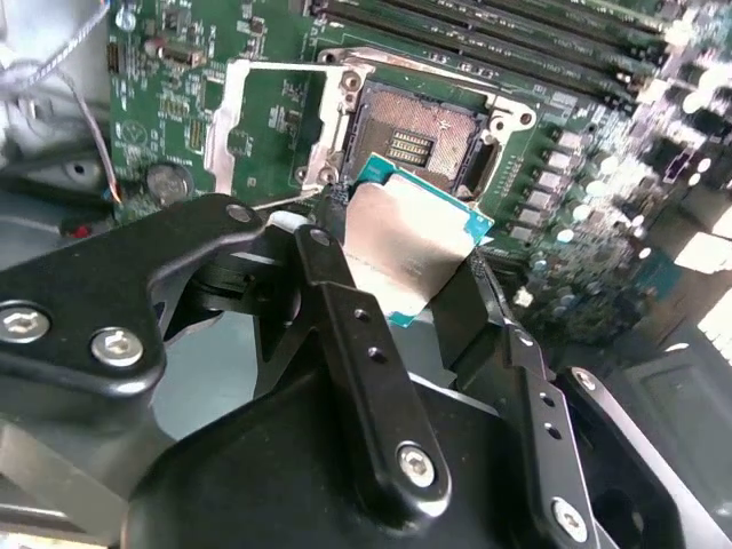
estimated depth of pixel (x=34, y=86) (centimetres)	22
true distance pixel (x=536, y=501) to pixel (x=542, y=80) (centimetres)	19
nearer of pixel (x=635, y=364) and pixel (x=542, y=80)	pixel (x=542, y=80)
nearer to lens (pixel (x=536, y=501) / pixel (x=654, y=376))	pixel (x=536, y=501)
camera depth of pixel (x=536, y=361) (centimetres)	11
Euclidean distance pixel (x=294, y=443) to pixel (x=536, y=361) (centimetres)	7
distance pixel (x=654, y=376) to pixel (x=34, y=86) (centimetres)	34
